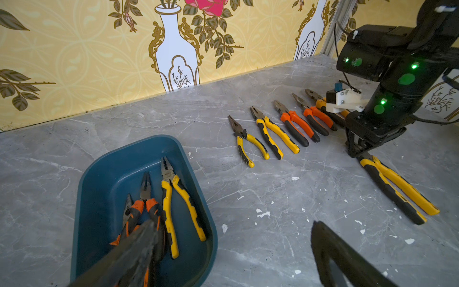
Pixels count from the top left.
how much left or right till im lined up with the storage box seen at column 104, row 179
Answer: left 23.1 centimeters
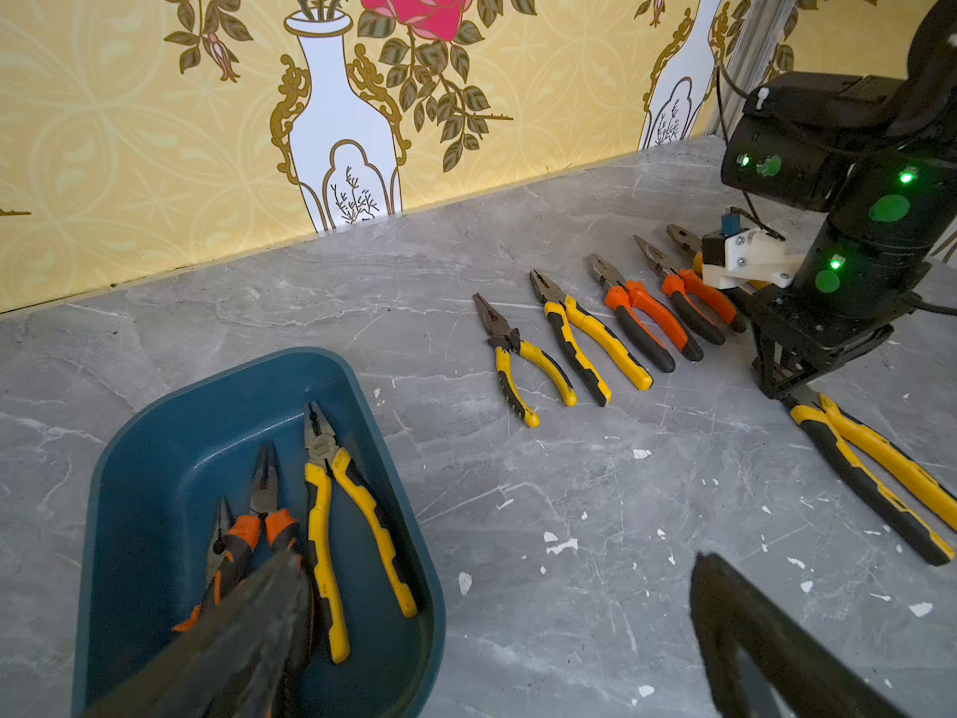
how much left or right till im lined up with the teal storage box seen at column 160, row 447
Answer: left 23.7 centimeters
